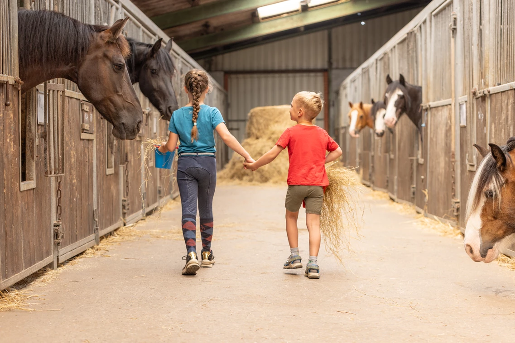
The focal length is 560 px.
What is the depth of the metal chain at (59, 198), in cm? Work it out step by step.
Opposite edges: (59, 176), (59, 221)
Physical size ≈ 31.8 cm
Size in pixels = 221 - 176 = 45 px
Depth = focal length · physical size / size in pixels = 560 · 31.8 / 45 = 395.7 cm
